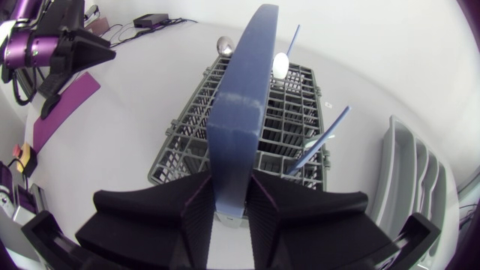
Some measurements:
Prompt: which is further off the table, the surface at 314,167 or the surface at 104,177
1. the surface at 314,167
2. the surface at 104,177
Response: 1

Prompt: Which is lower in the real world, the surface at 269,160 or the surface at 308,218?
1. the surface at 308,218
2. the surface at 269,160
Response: 2

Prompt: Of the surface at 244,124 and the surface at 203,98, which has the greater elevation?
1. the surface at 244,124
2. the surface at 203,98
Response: 1

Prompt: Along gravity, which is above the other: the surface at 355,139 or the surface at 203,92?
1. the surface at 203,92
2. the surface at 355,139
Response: 1

